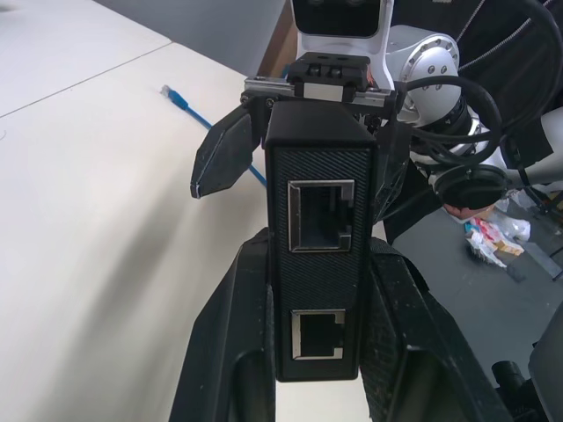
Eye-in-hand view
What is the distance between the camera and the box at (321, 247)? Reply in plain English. The box at (321, 247) lies at roughly 2.8 in from the camera.
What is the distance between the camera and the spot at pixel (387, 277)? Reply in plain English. The spot at pixel (387, 277) lies at roughly 2.8 in from the camera.
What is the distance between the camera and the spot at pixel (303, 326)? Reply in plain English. The spot at pixel (303, 326) lies at roughly 3.0 in from the camera.
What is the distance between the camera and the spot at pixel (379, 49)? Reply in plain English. The spot at pixel (379, 49) lies at roughly 6.8 in from the camera.
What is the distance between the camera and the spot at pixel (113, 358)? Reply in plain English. The spot at pixel (113, 358) lies at roughly 7.5 in from the camera.
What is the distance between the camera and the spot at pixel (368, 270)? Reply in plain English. The spot at pixel (368, 270) lies at roughly 2.9 in from the camera.
